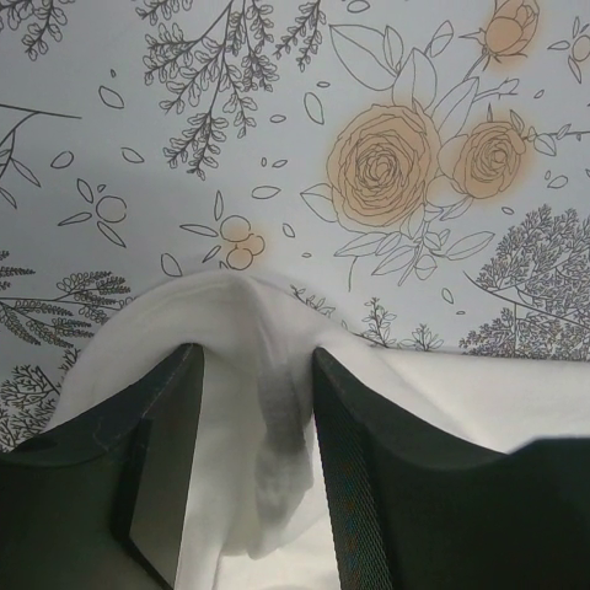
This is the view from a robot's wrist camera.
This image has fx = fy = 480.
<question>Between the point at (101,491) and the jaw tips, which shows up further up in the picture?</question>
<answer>The jaw tips.</answer>
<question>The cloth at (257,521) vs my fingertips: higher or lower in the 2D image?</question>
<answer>Lower.</answer>
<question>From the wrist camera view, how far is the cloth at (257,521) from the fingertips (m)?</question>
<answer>Approx. 0.09 meters.</answer>
